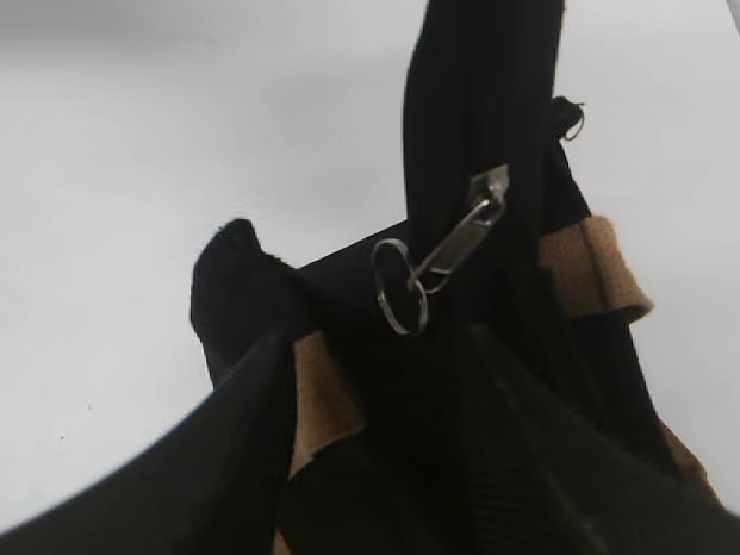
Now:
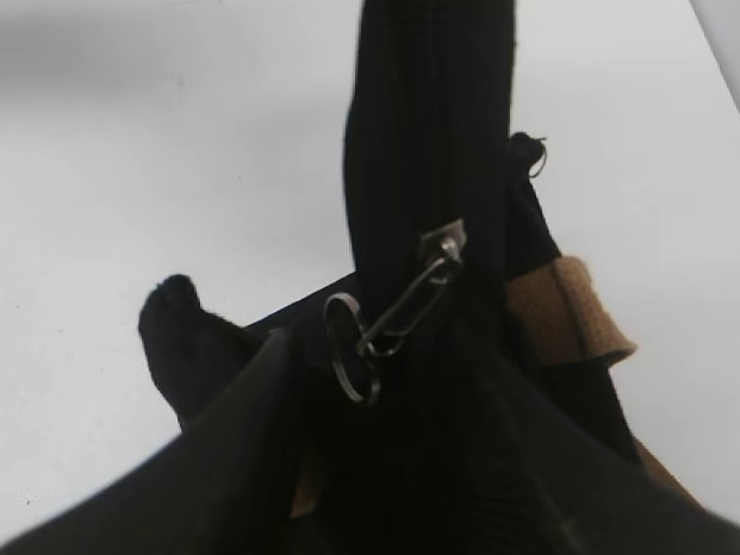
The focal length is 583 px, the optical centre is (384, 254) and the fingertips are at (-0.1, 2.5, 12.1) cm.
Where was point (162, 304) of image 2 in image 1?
[229, 246]
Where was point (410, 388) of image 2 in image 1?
[447, 326]
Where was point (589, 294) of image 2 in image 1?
[613, 251]
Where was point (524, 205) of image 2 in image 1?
[560, 163]
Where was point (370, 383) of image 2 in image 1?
[418, 315]
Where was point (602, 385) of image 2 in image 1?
[622, 340]
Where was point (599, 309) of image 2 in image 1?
[622, 265]
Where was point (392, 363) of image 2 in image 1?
[437, 300]
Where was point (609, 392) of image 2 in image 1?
[628, 348]
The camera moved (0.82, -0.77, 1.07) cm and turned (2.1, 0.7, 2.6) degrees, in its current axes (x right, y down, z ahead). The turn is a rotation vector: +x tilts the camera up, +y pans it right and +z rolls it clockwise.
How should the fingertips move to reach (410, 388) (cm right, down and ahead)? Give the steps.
Same point in image 1: (447, 326)
Lens distortion: small
Without the rotation = (447, 326) rotated by (-2.1, -0.7, -2.6) degrees = (444, 345)
Shift in y = 345 - 388 = -43 px
Pixels from centre = 345 - 254 = 91 px
Depth = (focal length · move down - pixels from centre · move ahead) / shift = (583 · (-0.77) - 91 · 1.07) / (-43) = (-448.91 - 97.37) / (-43) = -546.28 / (-43) = 12.7 cm
Right of the camera = (x - centre x) · depth / focal length = (410 - 384) · 12.7 / 583 = 0.6 cm
Down from the camera = (y - centre y) · depth / focal length = (388 - 254) · 12.7 / 583 = 2.9 cm
From the fingertips = (right, down, depth) - fingertips = (0.6, 2.9, 12.7) - (-0.1, 2.5, 12.1) = (0.7, 0.4, 0.6) cm
Is that point where the fingertips would close? yes
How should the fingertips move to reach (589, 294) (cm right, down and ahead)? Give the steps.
Same point in image 1: (613, 251)
Lens distortion: small
Without the rotation = (613, 251) rotated by (-2.1, -0.7, -2.6) degrees = (605, 262)
Shift in y = 262 - 294 = -32 px
Pixels from centre = 262 - 254 = 8 px
Depth = (focal length · move down - pixels from centre · move ahead) / shift = (583 · (-0.77) - 8 · 1.07) / (-32) = (-448.91 - 8.56) / (-32) = -457.47 / (-32) = 14.3 cm
Right of the camera = (x - centre x) · depth / focal length = (589 - 384) · 14.3 / 583 = 5.0 cm
Down from the camera = (y - centre y) · depth / focal length = (294 - 254) · 14.3 / 583 = 1.0 cm
From the fingertips = (right, down, depth) - fingertips = (5.0, 1.0, 14.3) - (-0.1, 2.5, 12.1) = (5.1, -1.5, 2.2) cm
Is that point where the fingertips would close? no
